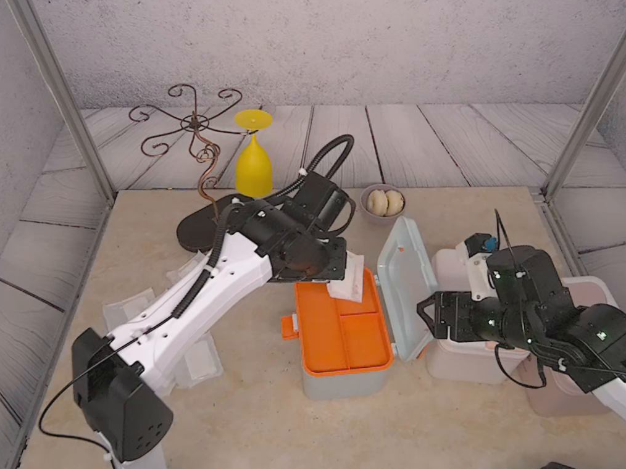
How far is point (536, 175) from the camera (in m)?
1.238
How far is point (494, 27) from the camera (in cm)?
94.1
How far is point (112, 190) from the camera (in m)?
1.249
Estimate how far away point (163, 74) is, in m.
1.018
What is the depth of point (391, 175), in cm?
123.8
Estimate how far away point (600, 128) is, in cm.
106.7
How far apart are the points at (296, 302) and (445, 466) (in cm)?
38.3
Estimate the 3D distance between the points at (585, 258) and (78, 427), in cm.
116.5
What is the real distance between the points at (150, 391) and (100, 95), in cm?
82.4
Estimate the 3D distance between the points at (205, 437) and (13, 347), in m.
0.396
